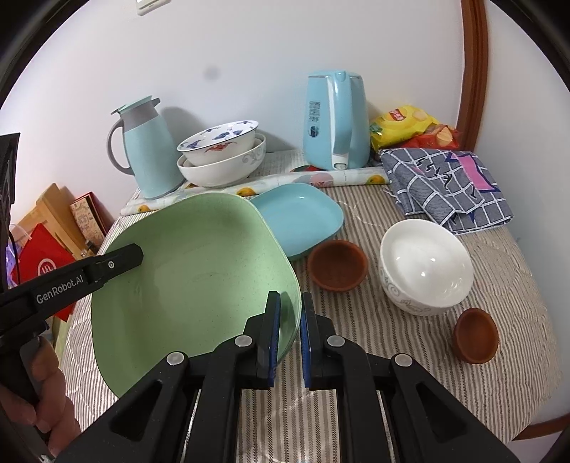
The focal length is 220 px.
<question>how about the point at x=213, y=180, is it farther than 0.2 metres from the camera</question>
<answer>yes</answer>
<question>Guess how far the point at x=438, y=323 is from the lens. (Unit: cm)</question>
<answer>roughly 21.0 centimetres</answer>
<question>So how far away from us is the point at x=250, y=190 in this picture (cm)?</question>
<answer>roughly 39.1 centimetres</answer>
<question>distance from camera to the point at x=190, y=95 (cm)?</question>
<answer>roughly 40.4 centimetres</answer>
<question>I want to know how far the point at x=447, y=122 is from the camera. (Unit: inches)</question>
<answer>roughly 17.7 inches</answer>
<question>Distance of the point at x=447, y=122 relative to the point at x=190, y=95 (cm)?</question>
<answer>roughly 71.0 centimetres</answer>
